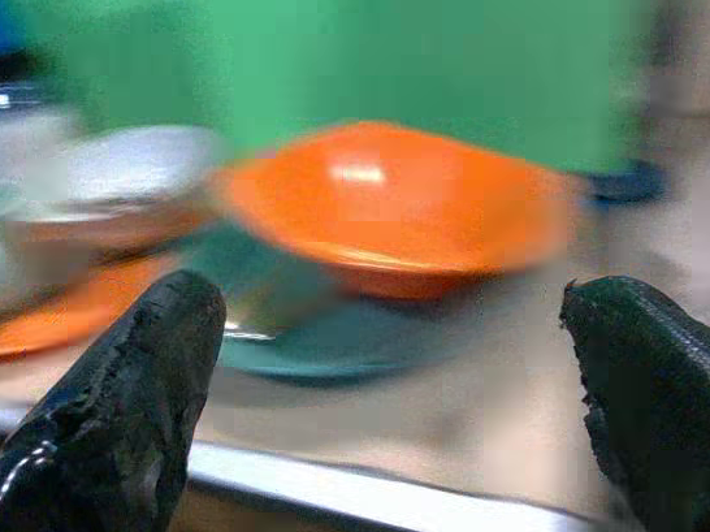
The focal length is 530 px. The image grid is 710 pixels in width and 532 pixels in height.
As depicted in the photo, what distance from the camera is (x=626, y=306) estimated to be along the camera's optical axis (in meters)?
0.082

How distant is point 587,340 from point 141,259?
35.0 cm

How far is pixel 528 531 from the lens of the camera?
0.697 feet

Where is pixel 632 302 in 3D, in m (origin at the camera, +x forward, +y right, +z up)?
(0.083, 0.044, -0.006)

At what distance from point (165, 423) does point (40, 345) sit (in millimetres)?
296

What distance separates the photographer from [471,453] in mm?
239

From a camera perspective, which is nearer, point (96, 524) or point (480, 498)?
point (96, 524)

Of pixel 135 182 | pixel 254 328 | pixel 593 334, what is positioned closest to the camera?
pixel 593 334

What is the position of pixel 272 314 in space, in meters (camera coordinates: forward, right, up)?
(0.324, -0.050, -0.030)

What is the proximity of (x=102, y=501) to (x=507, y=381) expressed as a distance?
0.237 metres

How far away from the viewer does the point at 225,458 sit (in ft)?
0.808

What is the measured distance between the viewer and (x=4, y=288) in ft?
1.112

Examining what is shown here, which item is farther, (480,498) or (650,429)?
(480,498)

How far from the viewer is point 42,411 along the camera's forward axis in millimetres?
61

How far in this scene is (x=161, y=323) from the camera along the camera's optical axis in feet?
0.247

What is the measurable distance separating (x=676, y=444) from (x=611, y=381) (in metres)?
0.017

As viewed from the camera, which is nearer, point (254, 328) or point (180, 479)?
point (180, 479)

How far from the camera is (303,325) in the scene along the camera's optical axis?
314 millimetres

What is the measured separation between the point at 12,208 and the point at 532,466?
36.1cm

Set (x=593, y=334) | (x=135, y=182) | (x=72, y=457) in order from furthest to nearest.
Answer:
(x=135, y=182), (x=593, y=334), (x=72, y=457)

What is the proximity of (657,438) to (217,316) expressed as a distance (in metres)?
0.072

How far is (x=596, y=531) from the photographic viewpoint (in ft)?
0.707

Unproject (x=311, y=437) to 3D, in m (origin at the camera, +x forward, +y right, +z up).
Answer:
(0.253, -0.021, -0.082)
